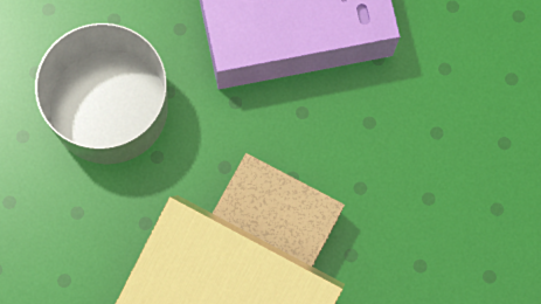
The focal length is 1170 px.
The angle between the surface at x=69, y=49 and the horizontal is 88°.
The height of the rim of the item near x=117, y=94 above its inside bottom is 5.7 cm.
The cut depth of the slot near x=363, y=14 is 0.6 cm.
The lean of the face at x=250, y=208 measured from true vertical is 90°.
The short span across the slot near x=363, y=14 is 0.9 cm.
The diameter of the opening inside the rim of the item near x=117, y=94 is 10.3 cm.
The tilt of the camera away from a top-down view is 15°.
